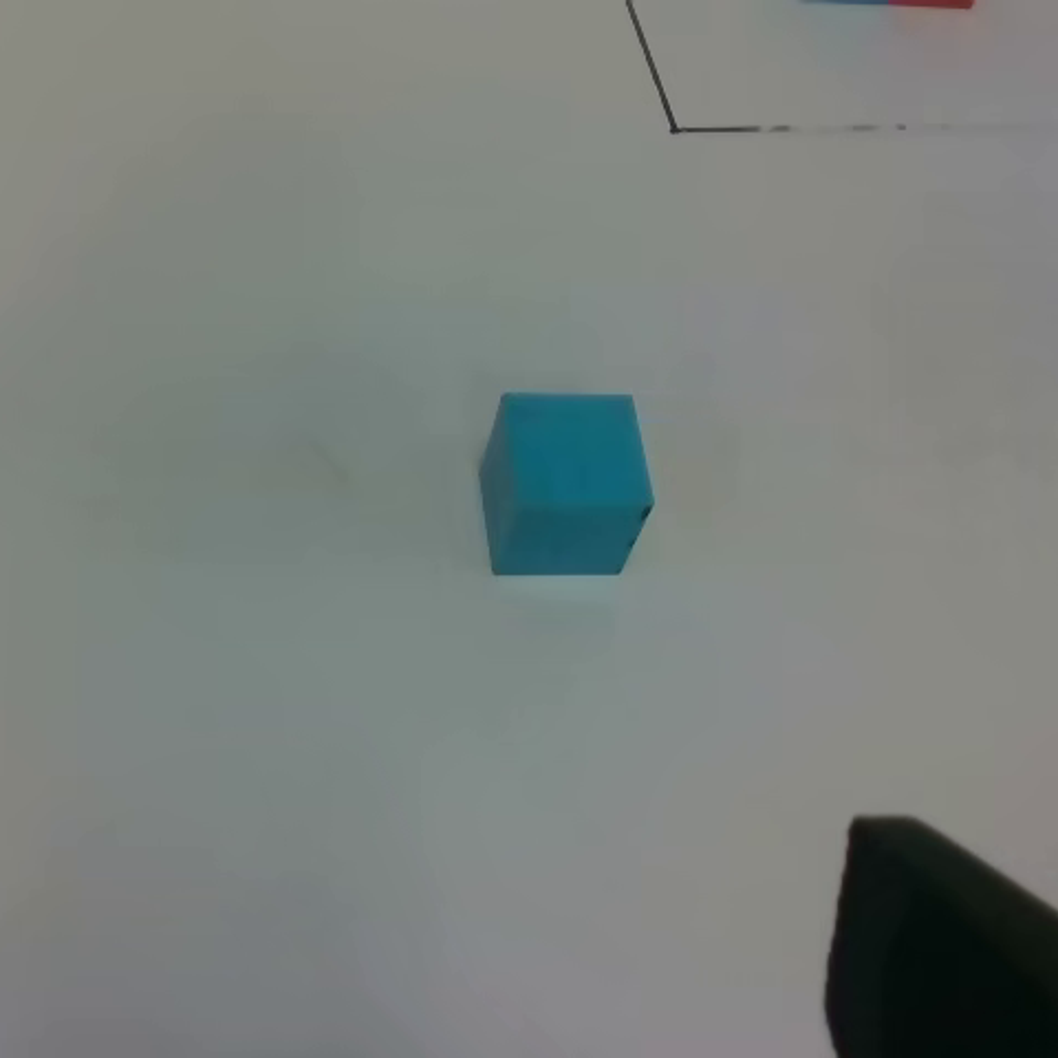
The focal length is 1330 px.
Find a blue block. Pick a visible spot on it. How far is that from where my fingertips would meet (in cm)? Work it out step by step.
Where the fingertips would meet: pixel (407, 863), depth: about 12.4 cm
Blue block: pixel (567, 494), depth: about 35.2 cm
Forward = object depth - fingertip depth = 35.2 - 12.4 = 22.8 cm
Right of the fingertips: about 4.8 cm
Down from the fingertips: about -4.1 cm
Total distance = sqrt(forward^2 + right^2 + down^2) = sqrt(22.8^2 + 4.8^2 + (-4.1)^2) = 23.7 cm
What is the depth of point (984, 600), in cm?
37.5
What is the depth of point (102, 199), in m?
0.45
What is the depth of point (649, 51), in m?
0.51
